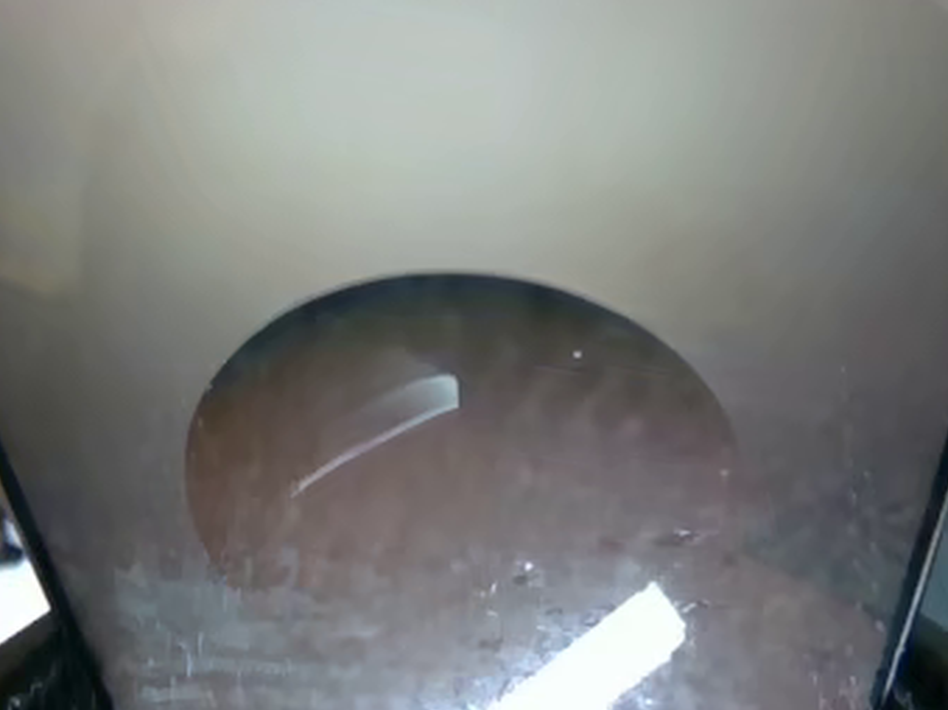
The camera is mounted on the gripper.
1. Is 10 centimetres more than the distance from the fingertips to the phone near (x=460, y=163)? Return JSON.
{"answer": true}
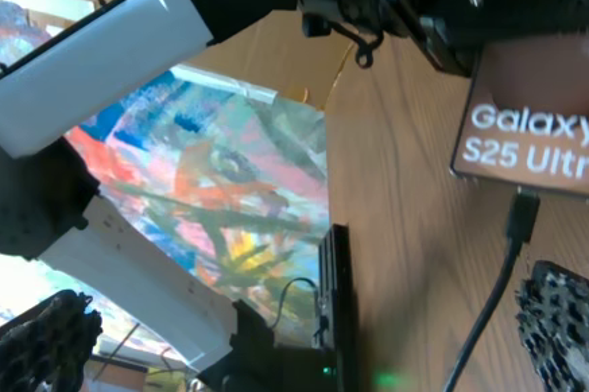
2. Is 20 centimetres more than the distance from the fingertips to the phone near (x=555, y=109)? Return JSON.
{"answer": true}
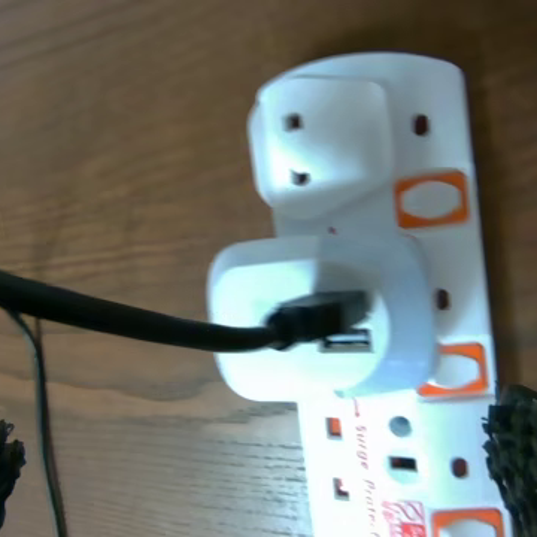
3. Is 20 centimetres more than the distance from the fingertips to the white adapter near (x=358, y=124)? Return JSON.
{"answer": true}
